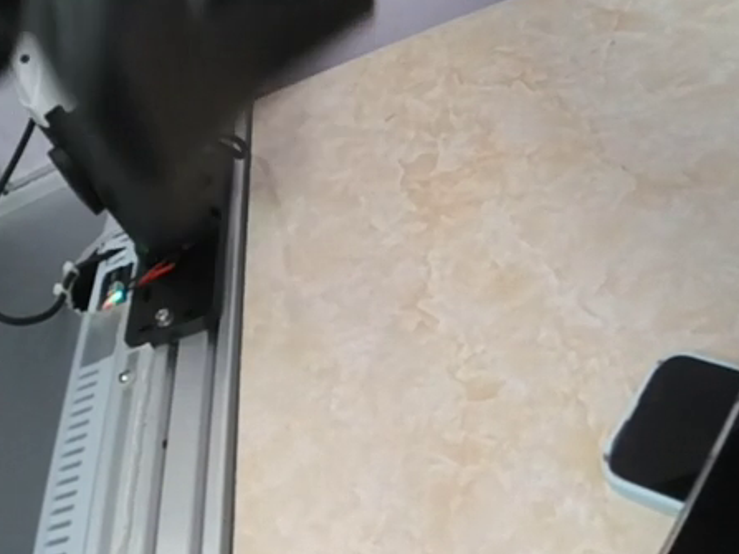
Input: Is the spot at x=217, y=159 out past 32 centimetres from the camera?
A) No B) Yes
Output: B
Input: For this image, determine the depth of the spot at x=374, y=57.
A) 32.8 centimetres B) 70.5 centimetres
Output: B
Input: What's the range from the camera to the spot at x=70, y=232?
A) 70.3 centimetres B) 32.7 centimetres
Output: A
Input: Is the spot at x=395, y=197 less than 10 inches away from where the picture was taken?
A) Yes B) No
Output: B
